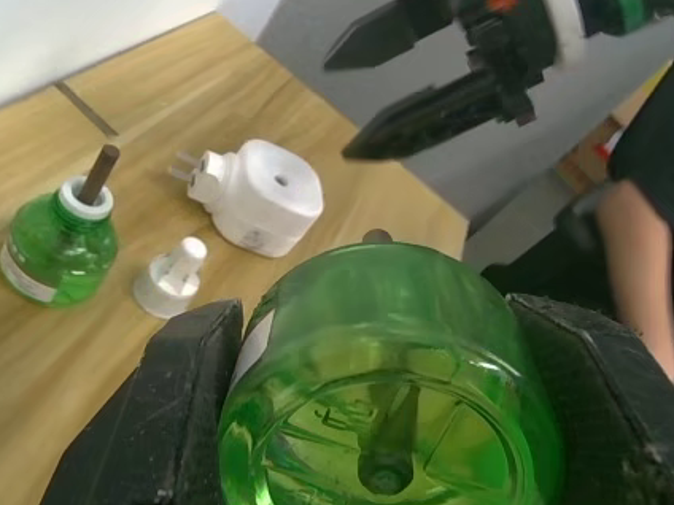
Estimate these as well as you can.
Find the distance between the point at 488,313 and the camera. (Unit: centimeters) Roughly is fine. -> 8 cm
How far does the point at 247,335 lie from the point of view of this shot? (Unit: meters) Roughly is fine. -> 0.09 m
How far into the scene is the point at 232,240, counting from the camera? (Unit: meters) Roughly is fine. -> 0.36 m
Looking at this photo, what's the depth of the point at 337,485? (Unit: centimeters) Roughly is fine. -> 8 cm
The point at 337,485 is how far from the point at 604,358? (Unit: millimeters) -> 37 mm
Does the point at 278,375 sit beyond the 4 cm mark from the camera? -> yes
